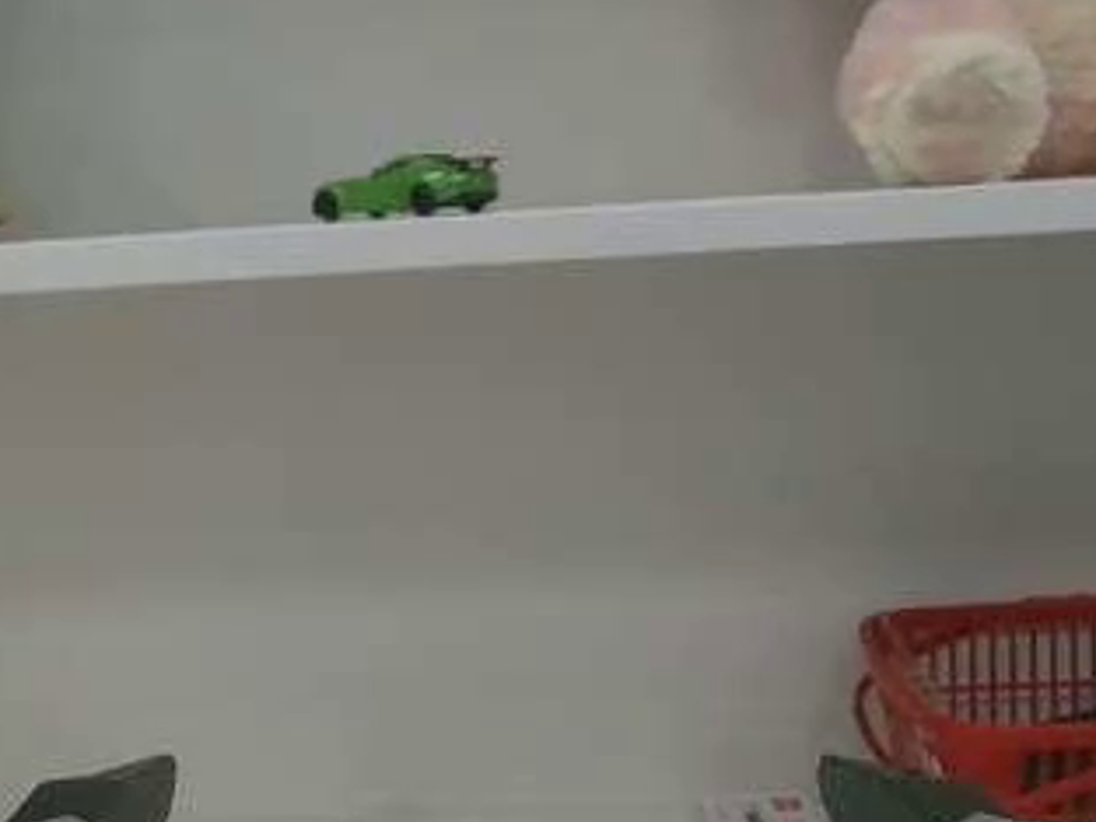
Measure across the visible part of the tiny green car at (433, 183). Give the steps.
Real size ≈ 7.7 cm
Edge pixels: (319, 192), (500, 179)
Apparent size = √((500 − 319)² + (192 − 179)²) = 181 px
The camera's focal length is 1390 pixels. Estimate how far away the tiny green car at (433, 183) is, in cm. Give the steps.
Distance = focal length × real size ÷ apparent size = 1390 × 7.7 ÷ 181 = 59.1 cm
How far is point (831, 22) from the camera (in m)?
0.703
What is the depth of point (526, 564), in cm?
77.0
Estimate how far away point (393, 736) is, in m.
0.794
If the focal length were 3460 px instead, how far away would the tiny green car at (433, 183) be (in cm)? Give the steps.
Distance = focal length × real size ÷ apparent size = 3460 × 7.7 ÷ 181 = 147.2 cm
